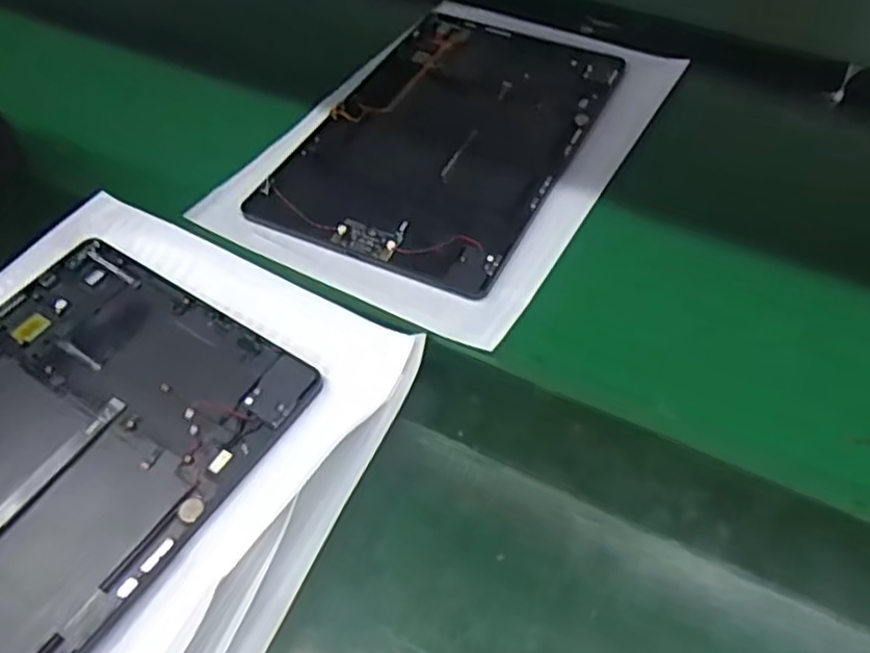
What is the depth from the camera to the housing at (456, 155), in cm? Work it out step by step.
Edge pixels: (241, 208), (622, 63)
Real size parallel to the image plane ≈ 25.5 cm
Apparent size = √((622 − 241)² + (208 − 63)²) = 408 px
Focal length ≈ 730 px
Depth = focal length × real size / apparent size = 730 × 25.5 / 408 = 45.6 cm
